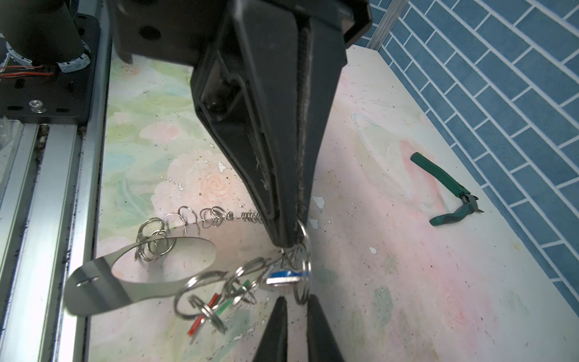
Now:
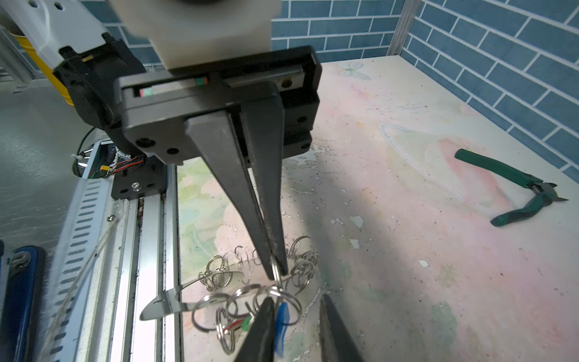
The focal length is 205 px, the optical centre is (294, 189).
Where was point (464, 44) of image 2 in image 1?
[434, 58]
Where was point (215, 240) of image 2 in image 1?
[153, 197]
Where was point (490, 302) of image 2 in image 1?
[420, 289]
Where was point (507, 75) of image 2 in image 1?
[461, 97]
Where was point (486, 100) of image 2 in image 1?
[440, 116]
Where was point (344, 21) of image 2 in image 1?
out of view
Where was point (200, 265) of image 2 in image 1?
[128, 224]
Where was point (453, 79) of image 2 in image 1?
[418, 89]
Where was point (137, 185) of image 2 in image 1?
[38, 104]
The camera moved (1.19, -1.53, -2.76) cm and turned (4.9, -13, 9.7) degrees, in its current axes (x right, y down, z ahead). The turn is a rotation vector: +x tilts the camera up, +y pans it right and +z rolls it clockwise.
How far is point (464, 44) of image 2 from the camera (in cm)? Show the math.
In image 1: (434, 58)
Lens distortion: small, but non-square pixels can throw off triangulation
Estimated depth ≈ 54.9 cm
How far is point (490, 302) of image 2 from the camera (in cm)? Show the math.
In image 1: (420, 289)
Lens distortion: small, but non-square pixels can throw off triangulation
Estimated depth ≈ 25.8 cm
